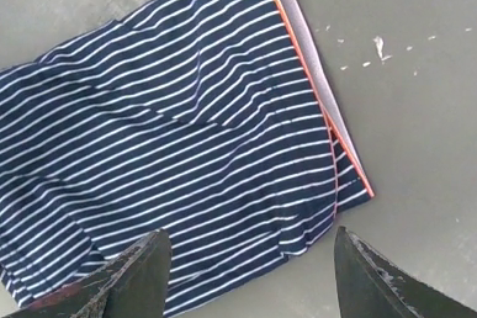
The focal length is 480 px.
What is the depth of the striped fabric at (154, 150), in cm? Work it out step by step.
Physical size ≈ 16.5 cm
Edges: (92, 31), (227, 290)
Size in pixels = sqrt((227 - 92)^2 + (290 - 31)^2) = 292 px
Distance from the camera = focal length * physical size / size in pixels = 480 * 16.5 / 292 = 27.1 cm
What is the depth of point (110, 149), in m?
0.277
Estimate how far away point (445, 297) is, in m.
0.095
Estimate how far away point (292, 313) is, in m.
0.271
